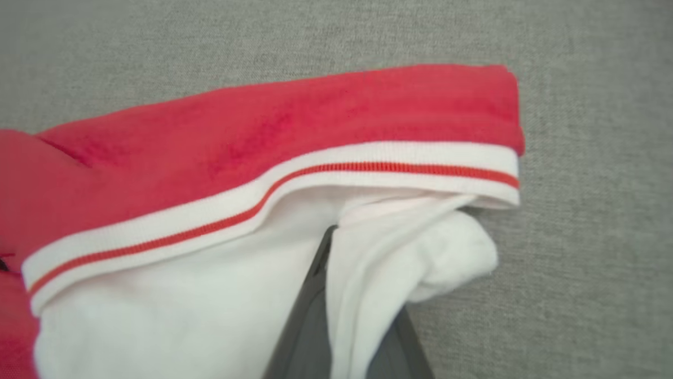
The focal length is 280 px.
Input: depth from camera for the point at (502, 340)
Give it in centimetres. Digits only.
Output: 7.9
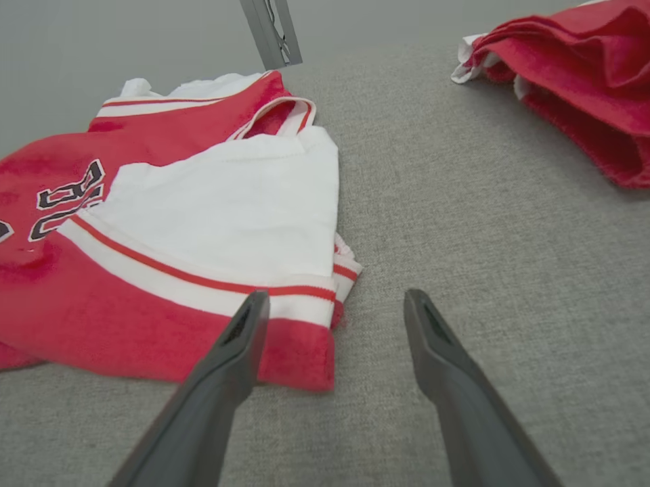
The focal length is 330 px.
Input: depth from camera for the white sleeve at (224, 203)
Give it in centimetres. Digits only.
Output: 16.0
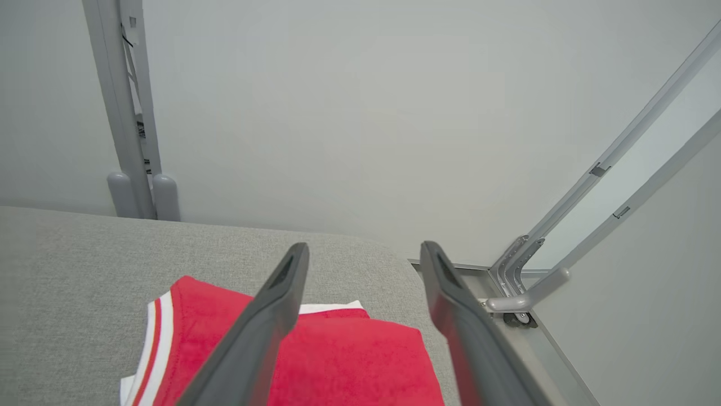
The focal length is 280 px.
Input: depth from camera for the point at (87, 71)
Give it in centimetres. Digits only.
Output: 38.0
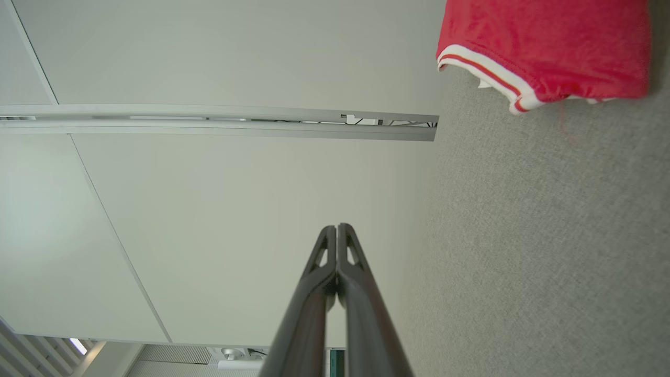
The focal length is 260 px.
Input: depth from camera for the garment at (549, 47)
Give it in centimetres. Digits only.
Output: 13.0
